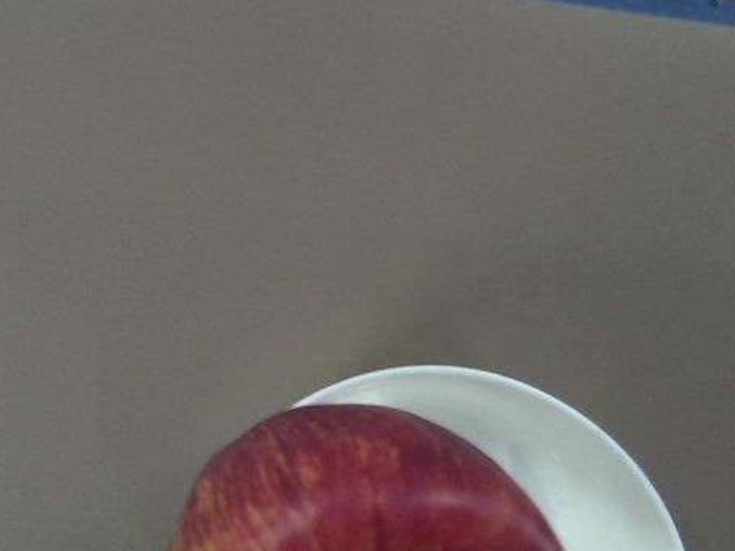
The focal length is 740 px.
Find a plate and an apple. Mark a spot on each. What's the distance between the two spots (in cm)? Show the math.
Plate: pixel (609, 518), depth ≈ 19.4 cm
Apple: pixel (438, 534), depth ≈ 16.6 cm
Offset across the image ≈ 5.1 cm
Depth offset = 19.4 − 16.6 = 2.8 cm
Total distance = √(offset across the image² + depth offset²) = √(5.1² + 2.8²) = 5.8 cm
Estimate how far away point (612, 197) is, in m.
0.223
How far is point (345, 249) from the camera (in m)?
0.222
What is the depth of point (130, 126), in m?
0.226
